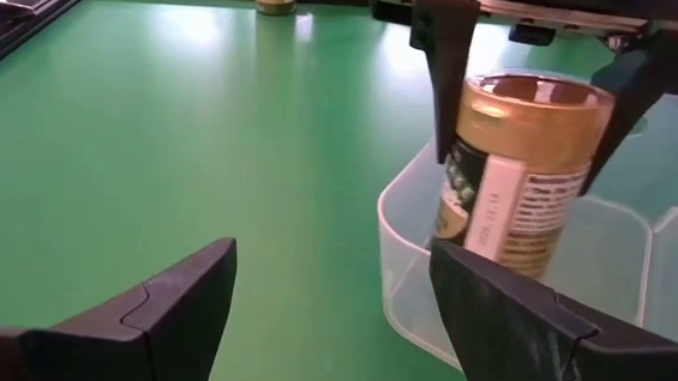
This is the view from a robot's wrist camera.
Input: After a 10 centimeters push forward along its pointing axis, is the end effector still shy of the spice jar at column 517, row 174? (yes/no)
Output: no
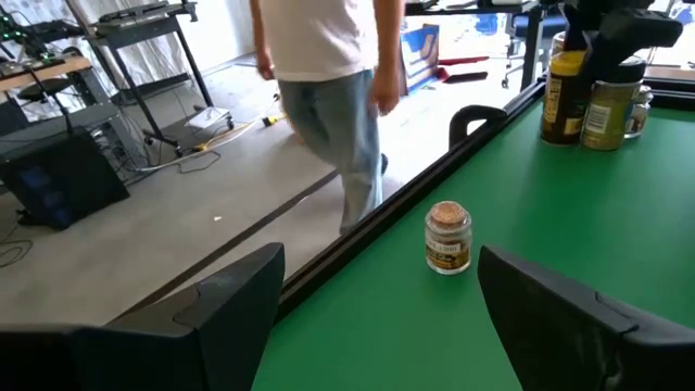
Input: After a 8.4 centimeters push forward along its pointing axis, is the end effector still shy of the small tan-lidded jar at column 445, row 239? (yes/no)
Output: yes
